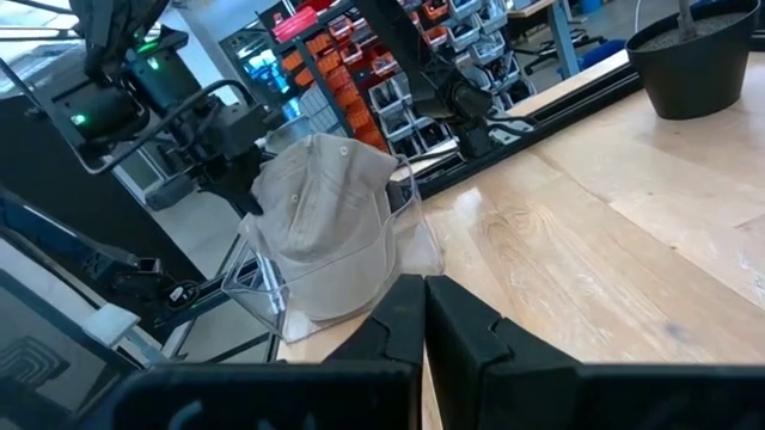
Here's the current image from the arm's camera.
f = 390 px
Tell me if the hat is wider than 3 inches. (yes/no) Answer: Yes
Depth to the hat, please. No need to be exact. Answer: Roughly 16 inches from the viewpoint.
